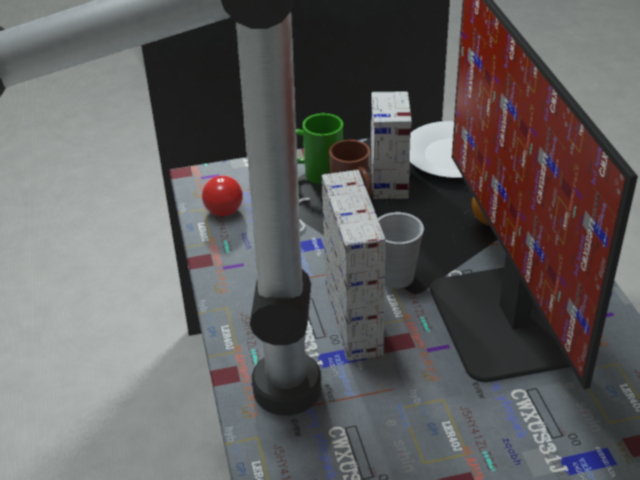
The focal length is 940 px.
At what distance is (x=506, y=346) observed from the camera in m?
1.36

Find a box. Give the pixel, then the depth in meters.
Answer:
(354,264), 1.250 meters

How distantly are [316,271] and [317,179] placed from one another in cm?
23.9

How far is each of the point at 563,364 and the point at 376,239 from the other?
33.9 centimetres

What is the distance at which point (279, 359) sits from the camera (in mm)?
1245

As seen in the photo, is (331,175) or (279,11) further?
(331,175)

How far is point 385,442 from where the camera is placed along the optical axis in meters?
1.25

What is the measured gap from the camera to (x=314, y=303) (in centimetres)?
146.1

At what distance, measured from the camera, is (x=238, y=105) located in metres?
2.08

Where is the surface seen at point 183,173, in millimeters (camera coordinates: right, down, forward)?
(-252, -123, 1741)

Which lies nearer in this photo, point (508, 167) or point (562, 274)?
point (562, 274)

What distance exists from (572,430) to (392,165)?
56.6cm

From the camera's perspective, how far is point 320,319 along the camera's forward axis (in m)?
1.43

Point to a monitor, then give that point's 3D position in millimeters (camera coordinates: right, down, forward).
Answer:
(532,210), at (273, -38, 1213)

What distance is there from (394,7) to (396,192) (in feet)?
1.81

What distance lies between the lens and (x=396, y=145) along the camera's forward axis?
1.59m

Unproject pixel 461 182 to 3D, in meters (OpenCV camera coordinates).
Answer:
(0.254, -0.103, 1.695)

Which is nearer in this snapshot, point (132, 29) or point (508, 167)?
point (132, 29)

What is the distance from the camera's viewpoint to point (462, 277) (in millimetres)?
1483
